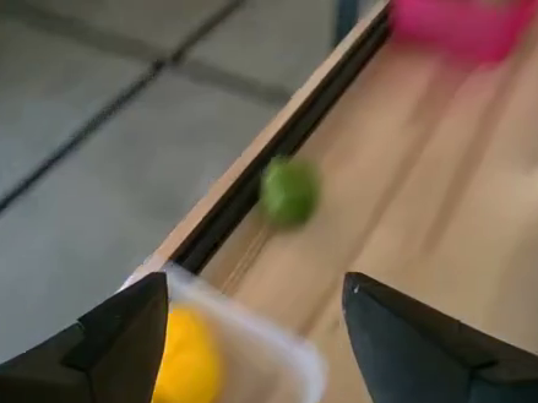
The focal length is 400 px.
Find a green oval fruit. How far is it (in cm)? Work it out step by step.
Position in the image: (291, 183)
Opposite edges: (289, 159), (289, 225)
Apparent size = 225 - 159 = 66 px
Physical size ≈ 5.2 cm
Depth = focal length · physical size / apparent size = 400 · 5.2 / 66 = 31.5 cm
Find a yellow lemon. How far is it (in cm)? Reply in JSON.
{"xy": [188, 386], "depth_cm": 22.2}
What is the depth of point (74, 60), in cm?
220.8
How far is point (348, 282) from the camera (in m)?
0.104
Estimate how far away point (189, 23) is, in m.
2.243
